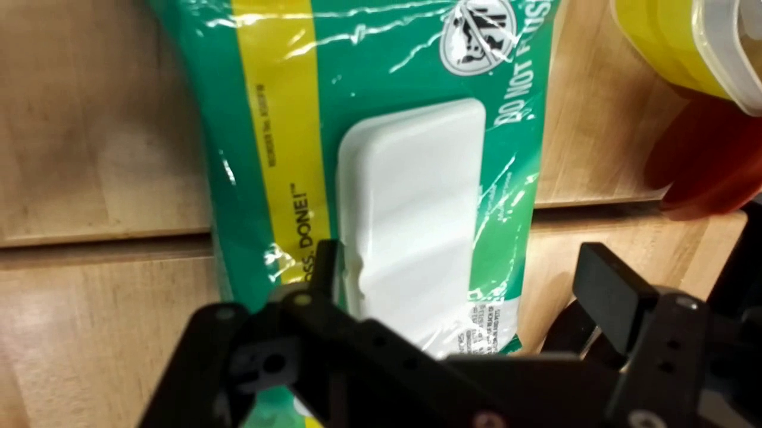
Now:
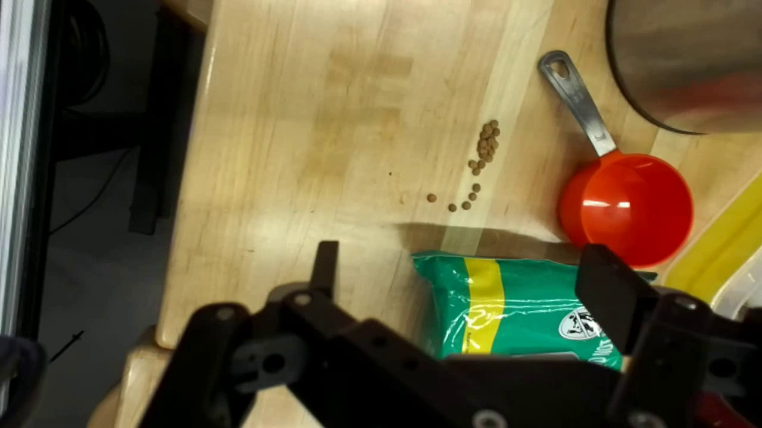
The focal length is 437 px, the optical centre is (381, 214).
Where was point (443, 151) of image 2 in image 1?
out of view
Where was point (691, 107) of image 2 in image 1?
out of view
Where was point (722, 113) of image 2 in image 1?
out of view
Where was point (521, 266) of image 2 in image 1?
out of view
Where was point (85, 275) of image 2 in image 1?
out of view
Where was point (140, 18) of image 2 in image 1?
out of view
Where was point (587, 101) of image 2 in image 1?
out of view
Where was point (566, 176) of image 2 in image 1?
out of view
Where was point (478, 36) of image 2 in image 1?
out of view
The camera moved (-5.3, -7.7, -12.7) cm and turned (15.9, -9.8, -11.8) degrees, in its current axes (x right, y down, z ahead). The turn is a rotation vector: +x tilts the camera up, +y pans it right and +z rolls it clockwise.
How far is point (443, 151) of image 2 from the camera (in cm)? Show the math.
In image 1: out of view, so can't triangulate
Estimated depth: about 29.9 cm
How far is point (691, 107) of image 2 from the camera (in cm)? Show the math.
In image 1: out of view, so can't triangulate
Estimated depth: about 27.5 cm
